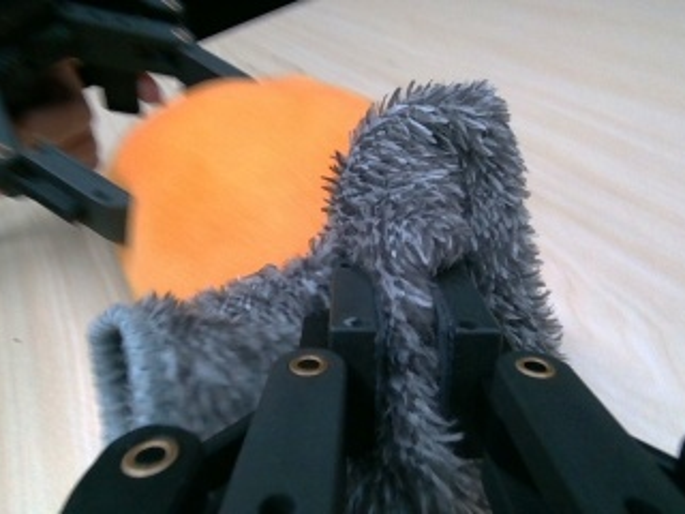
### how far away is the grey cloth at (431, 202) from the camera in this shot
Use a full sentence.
The grey cloth at (431, 202) is at a depth of 9.2 cm.

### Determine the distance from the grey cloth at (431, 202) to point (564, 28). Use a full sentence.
The 3D distance between the grey cloth at (431, 202) and point (564, 28) comes to 36.7 cm.

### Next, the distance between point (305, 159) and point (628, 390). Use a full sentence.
Taking depth into account, point (305, 159) and point (628, 390) are 13.7 cm apart.

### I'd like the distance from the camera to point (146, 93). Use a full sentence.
The distance from the camera to point (146, 93) is 22.0 cm.

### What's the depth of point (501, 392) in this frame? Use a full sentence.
The distance from the camera to point (501, 392) is 6.5 cm.

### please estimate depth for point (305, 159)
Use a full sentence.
In camera coordinates, point (305, 159) has a depth of 12.9 cm.

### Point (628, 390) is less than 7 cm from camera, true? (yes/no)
No.

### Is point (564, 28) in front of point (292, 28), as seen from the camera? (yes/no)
Yes.

